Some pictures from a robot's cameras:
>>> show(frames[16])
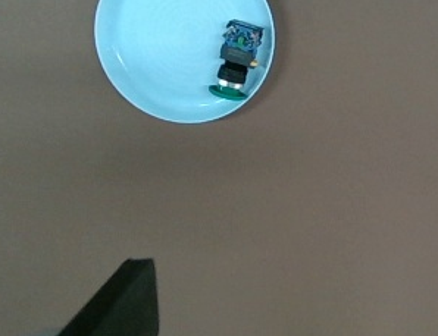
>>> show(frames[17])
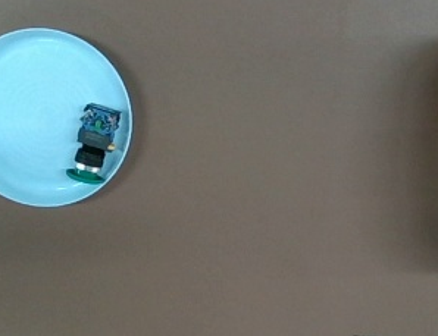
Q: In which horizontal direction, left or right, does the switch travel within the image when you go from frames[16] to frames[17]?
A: left
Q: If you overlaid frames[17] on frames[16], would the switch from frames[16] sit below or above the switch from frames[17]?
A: above
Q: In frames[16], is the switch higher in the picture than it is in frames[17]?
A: yes
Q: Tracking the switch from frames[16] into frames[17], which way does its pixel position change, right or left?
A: left
